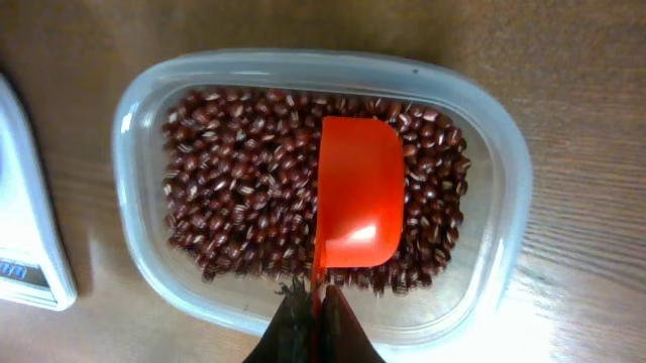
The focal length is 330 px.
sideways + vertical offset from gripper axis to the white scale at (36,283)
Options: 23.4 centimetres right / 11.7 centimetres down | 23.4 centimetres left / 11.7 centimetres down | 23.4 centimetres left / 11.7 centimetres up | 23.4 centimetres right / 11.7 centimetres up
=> 23.4 centimetres left / 11.7 centimetres down
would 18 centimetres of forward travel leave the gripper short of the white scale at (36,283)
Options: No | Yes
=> No
